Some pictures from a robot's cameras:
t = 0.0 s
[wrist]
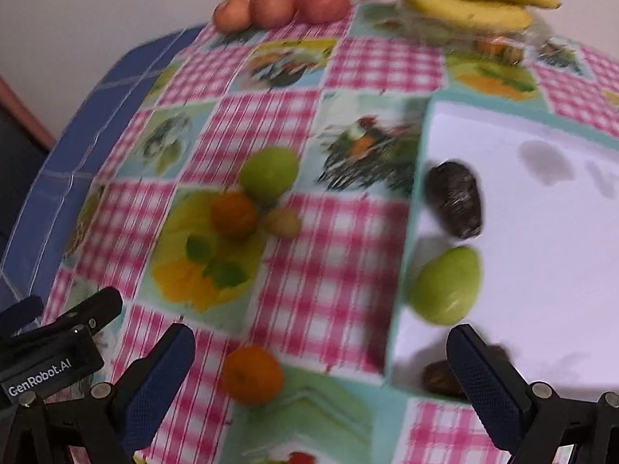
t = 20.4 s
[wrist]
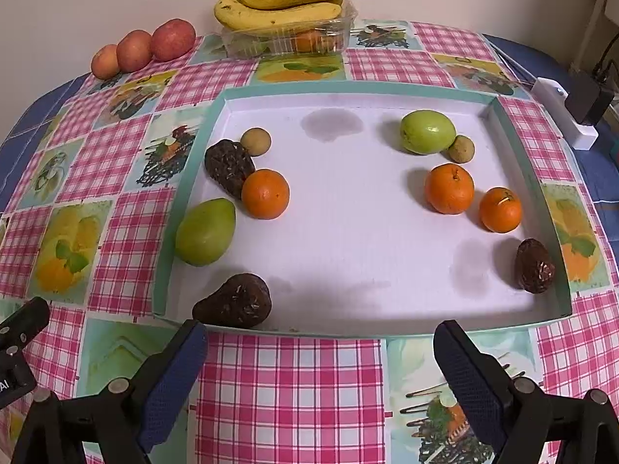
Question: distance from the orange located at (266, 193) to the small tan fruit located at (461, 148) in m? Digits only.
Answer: 0.166

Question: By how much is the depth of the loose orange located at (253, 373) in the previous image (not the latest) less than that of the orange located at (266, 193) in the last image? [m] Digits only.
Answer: 0.043

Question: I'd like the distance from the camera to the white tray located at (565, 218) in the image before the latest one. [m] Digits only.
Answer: 0.178

